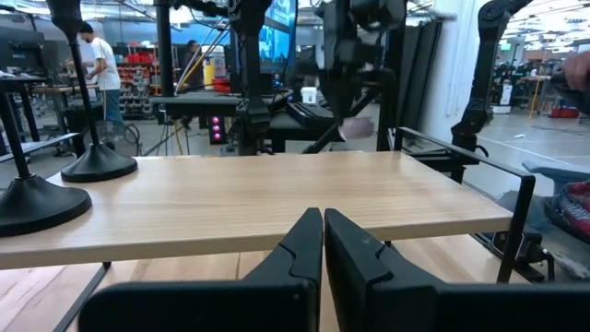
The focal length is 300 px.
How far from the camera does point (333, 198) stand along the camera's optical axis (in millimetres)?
325

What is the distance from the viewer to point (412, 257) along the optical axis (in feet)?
1.529

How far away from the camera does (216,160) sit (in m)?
0.434

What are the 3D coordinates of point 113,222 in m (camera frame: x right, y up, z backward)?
(-0.160, -0.047, -0.258)

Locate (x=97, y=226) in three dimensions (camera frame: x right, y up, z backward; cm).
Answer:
(-17.1, -4.9, -25.2)

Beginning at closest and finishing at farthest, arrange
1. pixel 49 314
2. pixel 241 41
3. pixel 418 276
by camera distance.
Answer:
1. pixel 418 276
2. pixel 49 314
3. pixel 241 41

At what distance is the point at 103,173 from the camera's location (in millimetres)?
349

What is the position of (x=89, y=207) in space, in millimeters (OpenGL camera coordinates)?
(-199, -37, -283)

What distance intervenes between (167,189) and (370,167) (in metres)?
0.268

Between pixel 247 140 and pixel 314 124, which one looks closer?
pixel 247 140

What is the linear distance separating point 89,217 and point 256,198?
0.153m

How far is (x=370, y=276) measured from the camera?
0.061 metres

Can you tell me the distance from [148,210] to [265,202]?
0.113 metres

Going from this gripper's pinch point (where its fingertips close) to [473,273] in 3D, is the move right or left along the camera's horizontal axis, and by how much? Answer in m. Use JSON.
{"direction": "right", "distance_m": 0.247}

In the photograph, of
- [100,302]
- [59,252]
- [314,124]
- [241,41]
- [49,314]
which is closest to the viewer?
[100,302]

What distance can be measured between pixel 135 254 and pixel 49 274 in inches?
11.13

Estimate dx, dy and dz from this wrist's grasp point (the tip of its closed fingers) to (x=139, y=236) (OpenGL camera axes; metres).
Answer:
(-0.137, -0.036, -0.130)

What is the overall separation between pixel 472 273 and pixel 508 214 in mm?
188

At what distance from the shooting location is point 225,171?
1.292 ft

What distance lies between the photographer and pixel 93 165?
0.353 metres

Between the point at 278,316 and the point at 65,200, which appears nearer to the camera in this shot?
the point at 278,316

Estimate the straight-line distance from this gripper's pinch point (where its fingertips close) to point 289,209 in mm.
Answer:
191

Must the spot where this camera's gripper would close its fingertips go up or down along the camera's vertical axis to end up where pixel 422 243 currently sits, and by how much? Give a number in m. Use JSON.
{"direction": "down", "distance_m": 0.107}

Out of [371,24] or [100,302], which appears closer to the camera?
[100,302]

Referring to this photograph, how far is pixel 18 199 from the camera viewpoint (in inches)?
9.89

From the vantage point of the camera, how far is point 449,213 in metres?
0.296

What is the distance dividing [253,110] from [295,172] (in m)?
0.347
